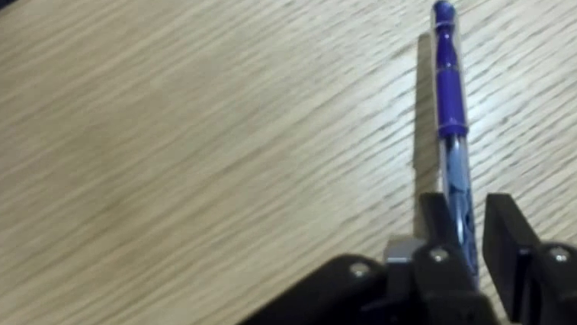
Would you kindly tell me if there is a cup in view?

No, there isn't.

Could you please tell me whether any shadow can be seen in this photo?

Yes, there is.

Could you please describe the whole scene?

A pen with a purple grip and clear barrel lies on a light wood-grain surface. The black fingers of a gripper reach in from the bottom right, on either side of the pen's lower end. The rest of the surface in view is mostly empty.

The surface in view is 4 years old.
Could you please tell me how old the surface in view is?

The surface is 4 years old.

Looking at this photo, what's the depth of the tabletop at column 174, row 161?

approximately 21.2 centimeters

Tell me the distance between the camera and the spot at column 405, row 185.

approximately 20.1 centimeters

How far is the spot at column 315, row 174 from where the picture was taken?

approximately 20.5 centimeters

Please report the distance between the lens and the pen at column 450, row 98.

approximately 17.7 centimeters

